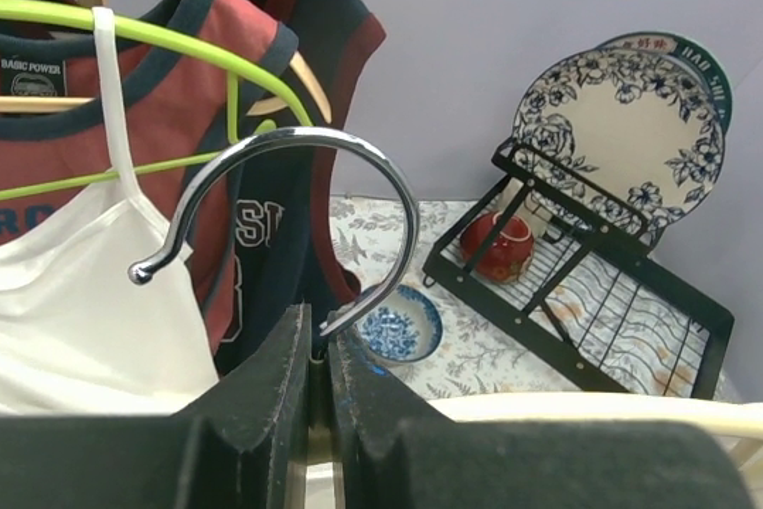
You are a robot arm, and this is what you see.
Measured end to end, the dish rack is approximately 41.9 cm.
